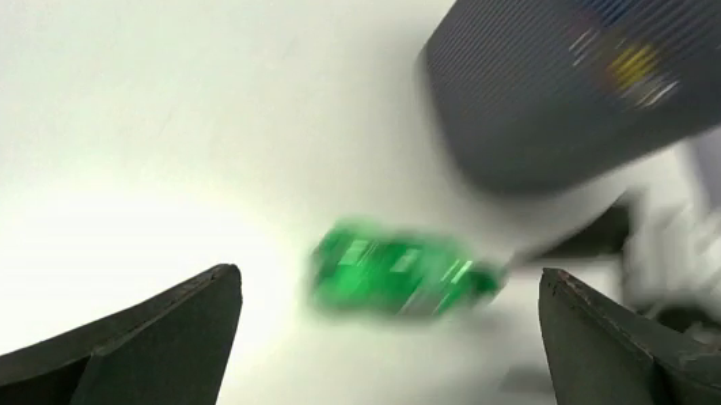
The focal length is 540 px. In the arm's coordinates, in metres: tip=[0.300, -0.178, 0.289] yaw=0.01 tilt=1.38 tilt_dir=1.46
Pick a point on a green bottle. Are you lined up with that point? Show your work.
Green bottle: at (397, 273)
Going straight down, the gripper lands at: (196, 396)
Error right in the image ≈ 0.120 m
Error up in the image ≈ 0.091 m
Image right, in the arm's axes = (cos(yaw), sin(yaw)) = (cos(0.01), sin(0.01)) = (1.000, 0.010)
Image up, in the arm's axes = (-sin(yaw), cos(yaw)) = (-0.010, 1.000)
Move = error right × image right + error up × image up = 0.120 × (1.000, 0.010) + 0.091 × (-0.010, 1.000) = (0.119, 0.092) m
Goal = tip + move = (0.300, -0.178) + (0.119, 0.092) = (0.419, -0.086) m
Length of the move = √(0.119² + 0.092²) = 0.150 m
Lined up (within 0.02 m)? 0.150 ≥ 0.02, so no
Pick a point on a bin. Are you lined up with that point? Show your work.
Bin: at (621, 36)
Going straight down, the gripper lands at: (196, 396)
Error right in the image ≈ 0.182 m
Error up in the image ≈ 0.207 m
Image right, in the arm's axes = (cos(yaw), sin(yaw)) = (cos(0.01), sin(0.01)) = (1.000, 0.010)
Image up, in the arm's axes = (-sin(yaw), cos(yaw)) = (-0.010, 1.000)
Move = error right × image right + error up × image up = 0.182 × (1.000, 0.010) + 0.207 × (-0.010, 1.000) = (0.180, 0.209) m
Goal = tip + move = (0.300, -0.178) + (0.180, 0.209) = (0.480, 0.031) m
Length of the move = √(0.180² + 0.209²) = 0.276 m
Lined up (within 0.02 m)? 0.276 ≥ 0.02, so no
